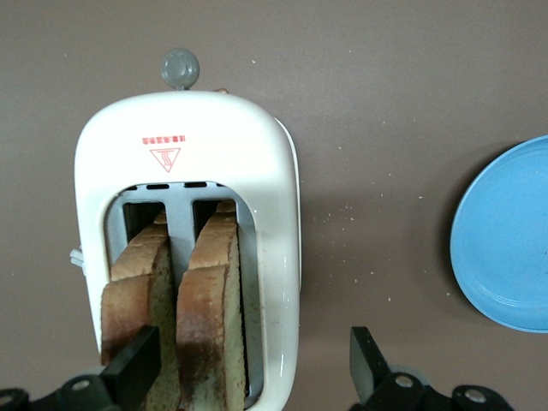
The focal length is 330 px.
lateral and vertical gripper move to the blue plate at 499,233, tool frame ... 24 centimetres to the right, then 2 centimetres up
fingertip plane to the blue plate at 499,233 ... 17 centimetres
